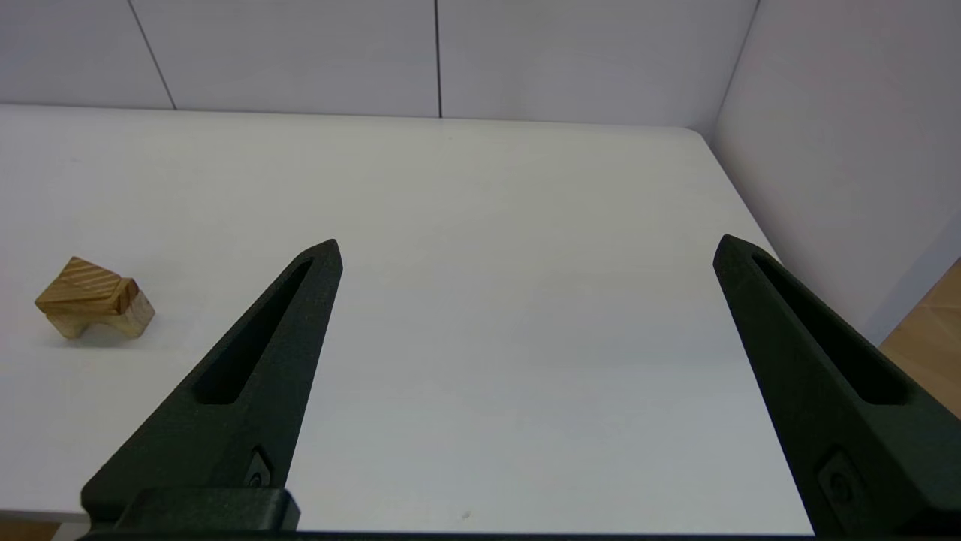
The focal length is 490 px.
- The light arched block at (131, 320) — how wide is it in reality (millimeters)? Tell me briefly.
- The light arched block at (131, 320): about 73 mm.
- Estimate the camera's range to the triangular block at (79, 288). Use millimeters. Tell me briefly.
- Estimated at 367 mm.
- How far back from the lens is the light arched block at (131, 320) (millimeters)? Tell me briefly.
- About 379 mm.
